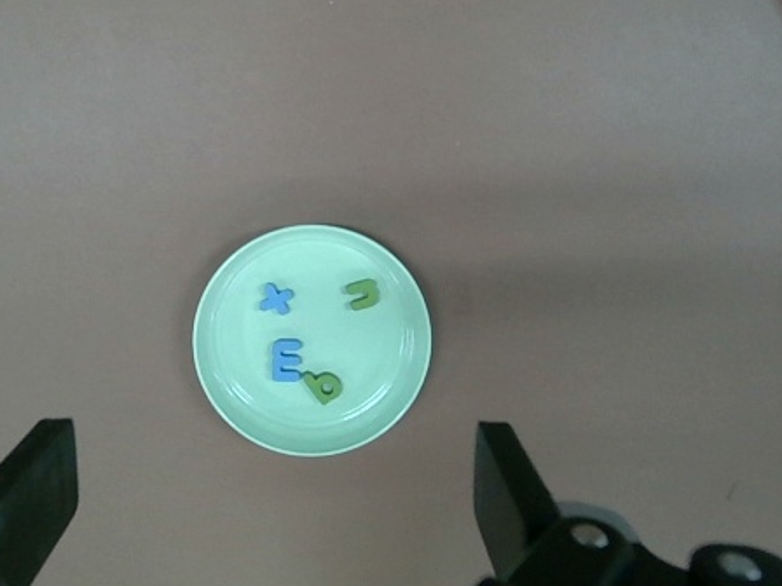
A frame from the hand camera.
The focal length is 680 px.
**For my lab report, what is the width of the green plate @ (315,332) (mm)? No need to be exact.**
199

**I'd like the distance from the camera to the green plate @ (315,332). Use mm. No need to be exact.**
589

